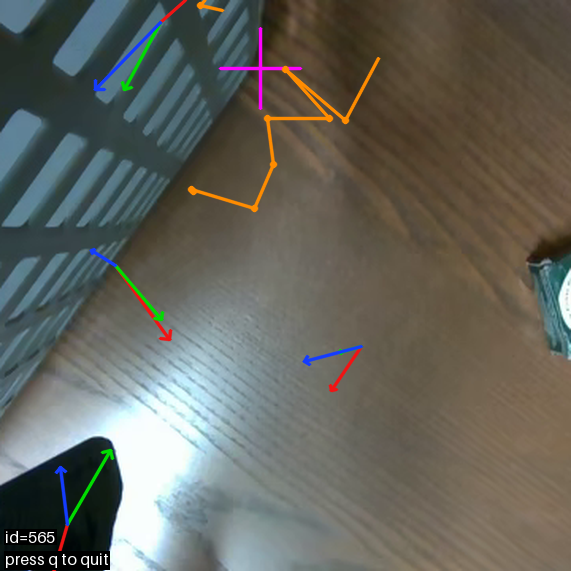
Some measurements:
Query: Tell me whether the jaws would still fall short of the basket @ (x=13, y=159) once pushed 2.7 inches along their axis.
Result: No
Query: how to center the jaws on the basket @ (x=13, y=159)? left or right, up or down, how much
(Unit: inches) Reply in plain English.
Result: In the plane at right angles to the fingers, the tool must move to align with the basket @ (x=13, y=159) by 3.1 inches to the left and 1.9 inches up.
